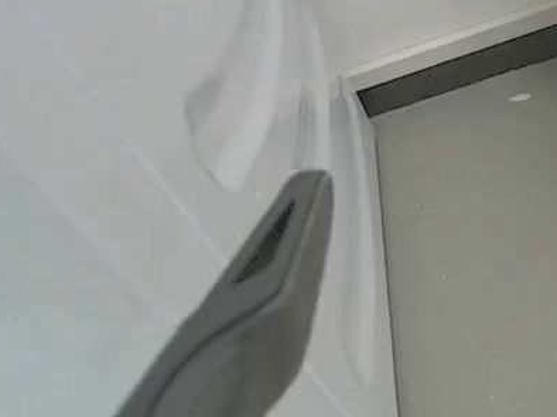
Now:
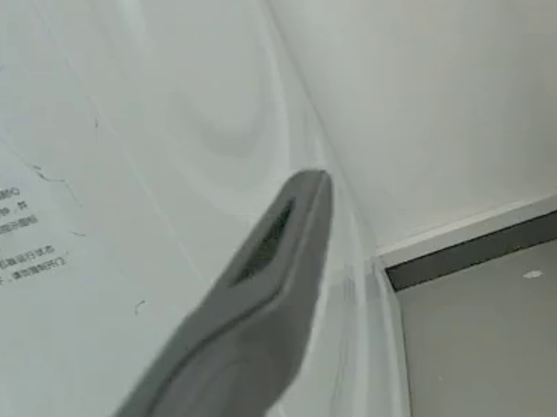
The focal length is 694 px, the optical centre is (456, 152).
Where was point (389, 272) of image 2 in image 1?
[361, 95]
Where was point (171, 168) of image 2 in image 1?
out of view
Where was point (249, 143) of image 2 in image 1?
out of view
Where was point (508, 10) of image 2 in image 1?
out of view
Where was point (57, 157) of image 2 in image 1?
out of view
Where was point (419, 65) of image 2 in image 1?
out of view
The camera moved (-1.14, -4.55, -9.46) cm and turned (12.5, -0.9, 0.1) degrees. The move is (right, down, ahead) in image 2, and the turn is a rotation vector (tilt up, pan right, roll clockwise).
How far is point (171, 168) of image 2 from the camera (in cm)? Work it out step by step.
Same point in image 1: out of view, so can't triangulate
Depth ≈ 36.0 cm
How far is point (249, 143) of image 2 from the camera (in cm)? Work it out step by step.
Same point in image 1: out of view, so can't triangulate
Depth ≈ 51.4 cm
